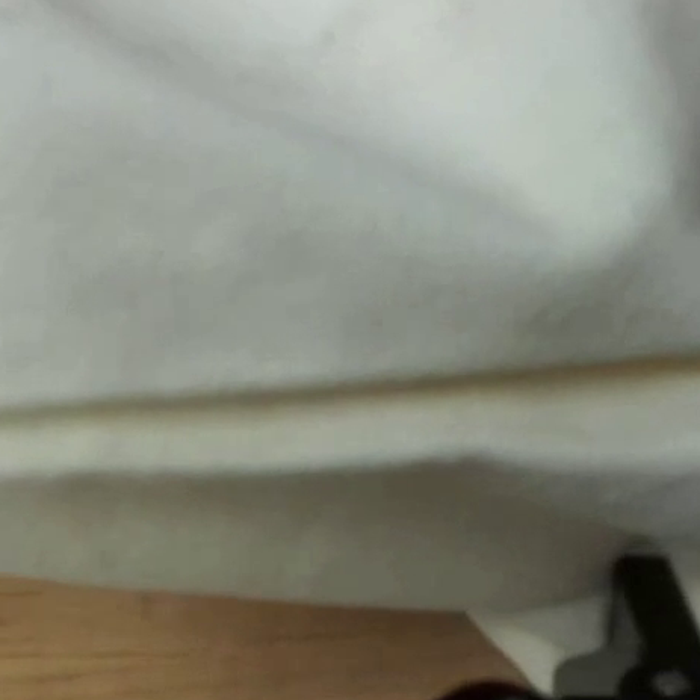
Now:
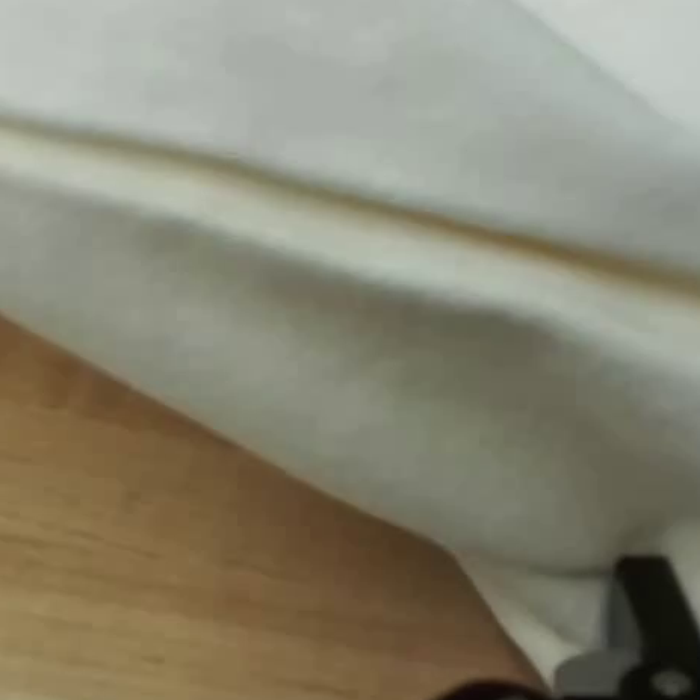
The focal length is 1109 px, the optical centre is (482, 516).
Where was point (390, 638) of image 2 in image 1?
[443, 673]
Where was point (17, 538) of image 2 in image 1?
[50, 678]
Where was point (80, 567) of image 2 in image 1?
[119, 690]
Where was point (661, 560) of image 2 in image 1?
moved
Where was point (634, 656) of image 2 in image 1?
on the gripper
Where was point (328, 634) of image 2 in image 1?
[380, 686]
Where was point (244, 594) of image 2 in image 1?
[286, 670]
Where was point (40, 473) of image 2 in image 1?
[53, 602]
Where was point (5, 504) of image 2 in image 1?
[28, 645]
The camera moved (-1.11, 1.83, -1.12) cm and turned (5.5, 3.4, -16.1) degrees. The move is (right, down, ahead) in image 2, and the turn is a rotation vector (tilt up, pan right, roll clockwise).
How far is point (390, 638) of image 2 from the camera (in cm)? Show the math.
In image 1: (443, 673)
Lens distortion: small
With the camera's turn undone = (443, 673) rotated by (-5.5, -3.4, 16.1) degrees = (318, 756)
Parallax in y = 756 − 638 = 118 px
Pixels from centre = 756 − 516 = 240 px
Depth = (focal length × move down − pixels from centre × move ahead) / parallax = (1109 × 1.83 − 240 × (-1.12)) / 118 = (2029.47 − (-268.8)) / 118 = 2298.27 / 118 = 19.5 cm
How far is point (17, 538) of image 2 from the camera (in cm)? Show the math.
In image 1: (50, 678)
Lens distortion: small
With the camera's turn undone = (50, 678) rotated by (-5.5, -3.4, 16.1) degrees = (-78, 651)
Parallax in y = 651 − 538 = 113 px
Pixels from centre = 651 − 516 = 135 px
Depth = (focal length × move down − pixels from centre × move ahead) / parallax = (1109 × 1.83 − 135 × (-1.12)) / 113 = (2029.47 − (-151.2)) / 113 = 2180.67 / 113 = 19.3 cm
